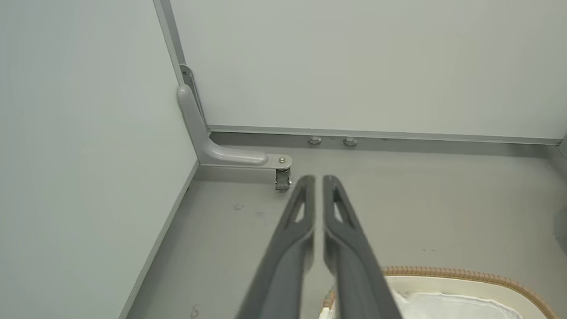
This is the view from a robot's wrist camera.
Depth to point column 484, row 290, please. 37.3 centimetres
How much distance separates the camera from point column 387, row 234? 60.2 centimetres
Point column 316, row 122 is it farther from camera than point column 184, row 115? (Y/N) Y
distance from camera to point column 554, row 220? 59.6 centimetres
